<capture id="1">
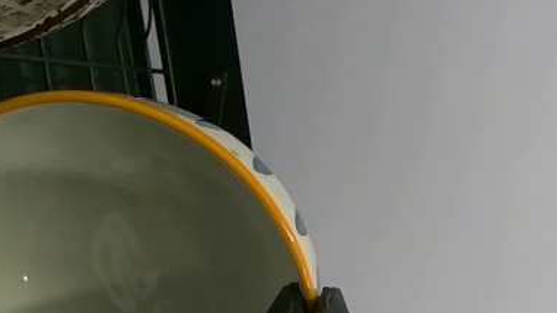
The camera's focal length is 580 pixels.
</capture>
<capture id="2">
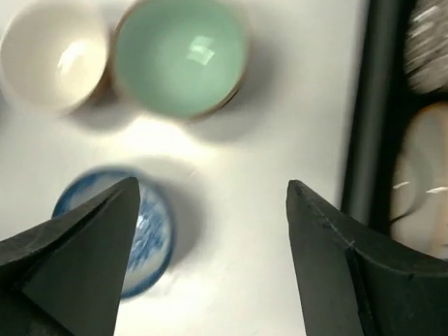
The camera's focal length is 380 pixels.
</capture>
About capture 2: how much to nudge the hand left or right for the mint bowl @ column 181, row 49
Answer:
0.038 m left
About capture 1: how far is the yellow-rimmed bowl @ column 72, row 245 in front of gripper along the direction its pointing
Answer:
approx. 0.024 m
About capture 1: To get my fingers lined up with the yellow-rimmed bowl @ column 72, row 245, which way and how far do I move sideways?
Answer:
0.073 m left
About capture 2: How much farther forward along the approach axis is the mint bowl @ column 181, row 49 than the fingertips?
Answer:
approx. 0.221 m
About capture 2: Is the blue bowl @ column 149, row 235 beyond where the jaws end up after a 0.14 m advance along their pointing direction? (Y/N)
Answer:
N
